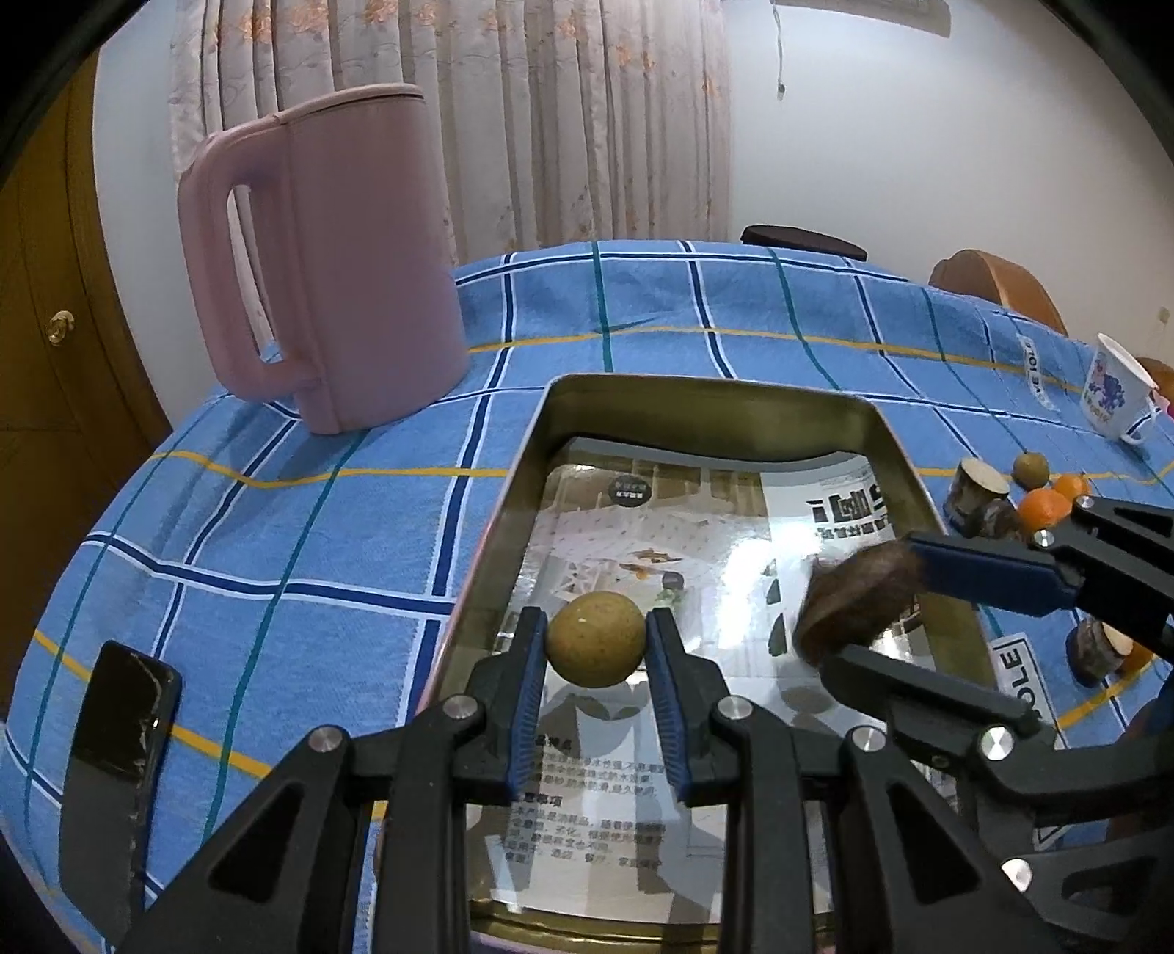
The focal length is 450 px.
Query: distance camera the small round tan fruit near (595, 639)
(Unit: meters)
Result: 0.105 meters
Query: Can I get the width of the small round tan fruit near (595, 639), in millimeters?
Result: 25 millimeters
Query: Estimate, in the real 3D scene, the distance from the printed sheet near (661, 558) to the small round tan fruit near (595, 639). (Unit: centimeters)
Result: 7.5 centimeters
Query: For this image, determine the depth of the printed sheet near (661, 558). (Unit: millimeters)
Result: 174 millimeters
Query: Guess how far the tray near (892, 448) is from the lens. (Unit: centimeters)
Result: 15.5 centimeters
